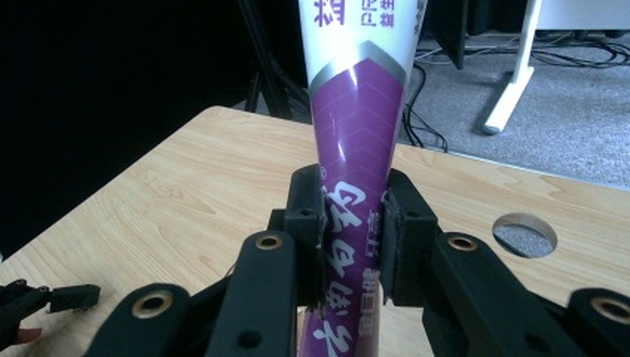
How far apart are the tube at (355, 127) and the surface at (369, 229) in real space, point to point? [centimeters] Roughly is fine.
The actual distance between the tube at (355, 127) and the surface at (369, 229) is close to 3cm.
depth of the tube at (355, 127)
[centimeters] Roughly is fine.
In this image, the depth of the tube at (355, 127) is roughly 8cm.
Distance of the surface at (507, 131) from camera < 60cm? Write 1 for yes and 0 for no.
0
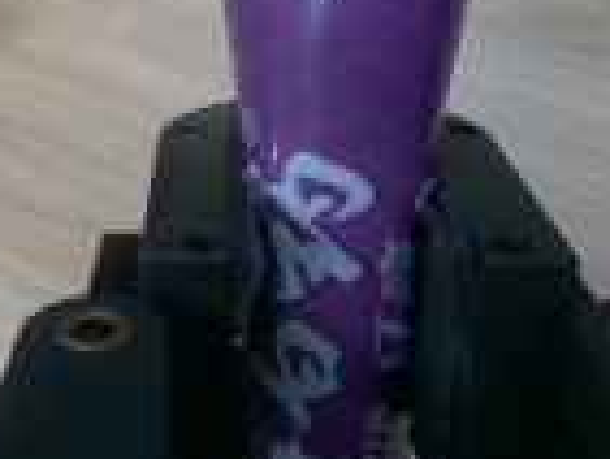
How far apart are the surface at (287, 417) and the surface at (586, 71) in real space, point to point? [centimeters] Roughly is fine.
The actual distance between the surface at (287, 417) and the surface at (586, 71) is close to 15cm.
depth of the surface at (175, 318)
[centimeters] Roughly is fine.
In this image, the depth of the surface at (175, 318) is roughly 8cm.
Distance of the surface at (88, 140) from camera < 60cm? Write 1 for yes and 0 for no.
1
